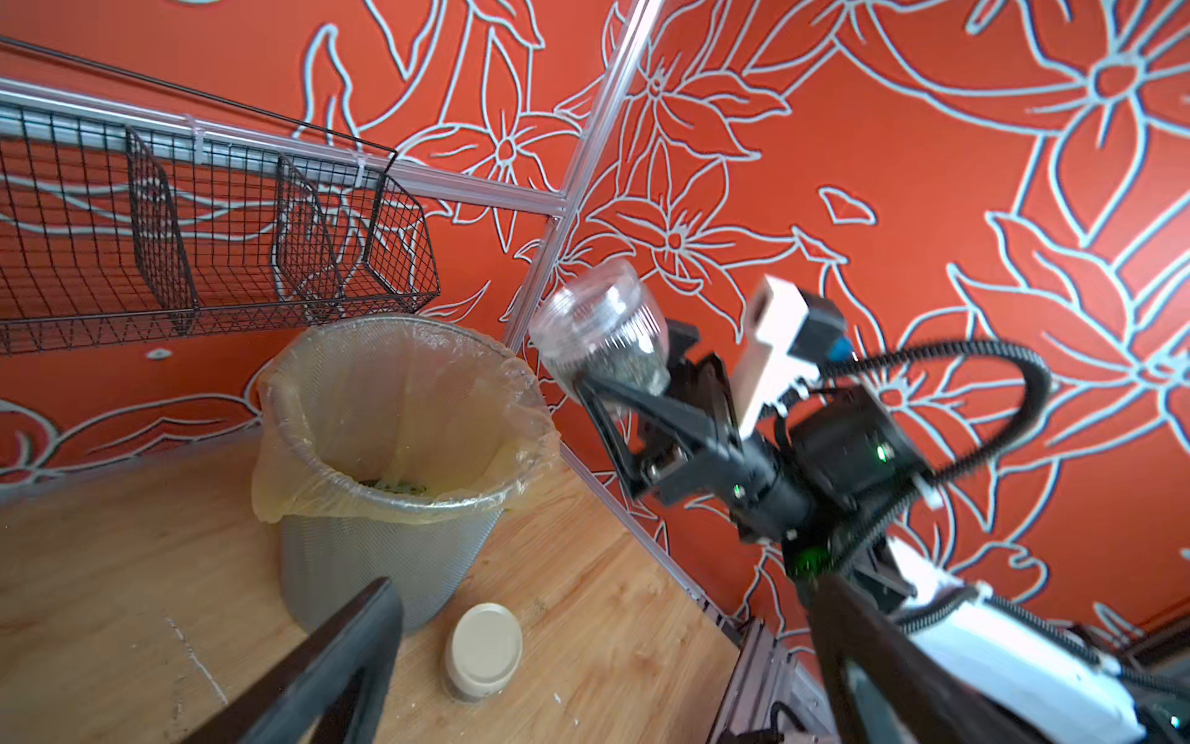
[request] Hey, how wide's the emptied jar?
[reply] 74 millimetres
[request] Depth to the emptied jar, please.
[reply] 234 millimetres
